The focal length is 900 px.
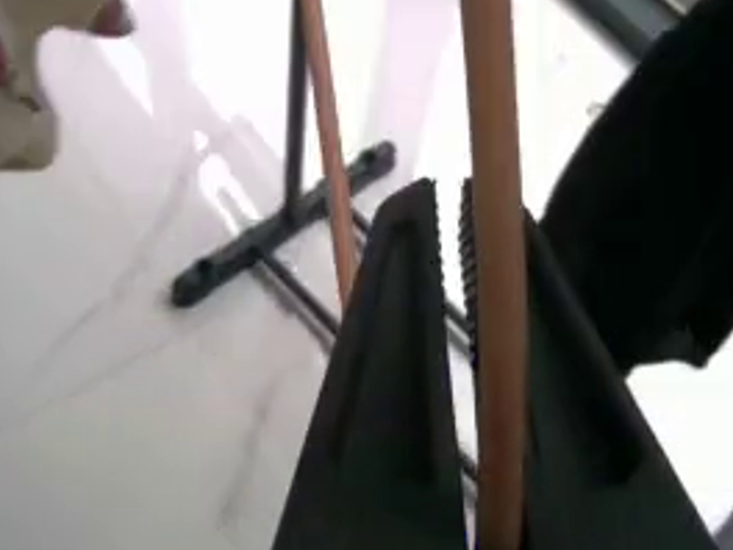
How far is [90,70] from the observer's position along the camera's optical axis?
4.553 ft

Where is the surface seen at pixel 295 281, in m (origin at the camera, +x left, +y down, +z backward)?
(0.100, 0.009, -1.288)

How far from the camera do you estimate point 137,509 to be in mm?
1098

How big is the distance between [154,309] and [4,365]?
8.00 inches

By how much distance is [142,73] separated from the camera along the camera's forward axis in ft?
4.636

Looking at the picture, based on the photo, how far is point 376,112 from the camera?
1.449m

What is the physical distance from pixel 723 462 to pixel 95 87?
3.492 ft

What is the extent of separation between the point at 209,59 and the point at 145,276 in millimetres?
408

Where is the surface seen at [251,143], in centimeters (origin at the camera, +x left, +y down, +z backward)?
(17.9, -20.7, -139.5)

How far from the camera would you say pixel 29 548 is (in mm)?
1051

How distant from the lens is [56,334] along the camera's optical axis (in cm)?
119.6

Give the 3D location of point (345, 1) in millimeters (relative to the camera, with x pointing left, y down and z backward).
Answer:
(36, -482, -1559)

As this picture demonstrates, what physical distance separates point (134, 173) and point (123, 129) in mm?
83

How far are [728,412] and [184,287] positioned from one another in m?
0.771

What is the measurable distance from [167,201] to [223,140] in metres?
0.139

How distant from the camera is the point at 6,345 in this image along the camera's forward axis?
1.177 meters

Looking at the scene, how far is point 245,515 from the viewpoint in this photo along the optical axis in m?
1.115

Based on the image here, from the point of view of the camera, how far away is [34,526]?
1.066m
